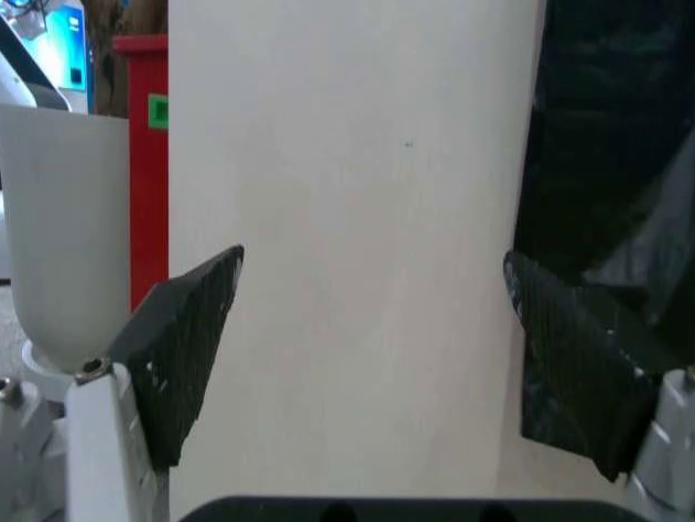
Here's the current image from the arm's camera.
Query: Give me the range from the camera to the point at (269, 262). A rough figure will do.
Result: 16 inches
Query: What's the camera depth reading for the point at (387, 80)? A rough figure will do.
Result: 14 inches
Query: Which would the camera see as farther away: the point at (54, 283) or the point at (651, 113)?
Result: The point at (54, 283)
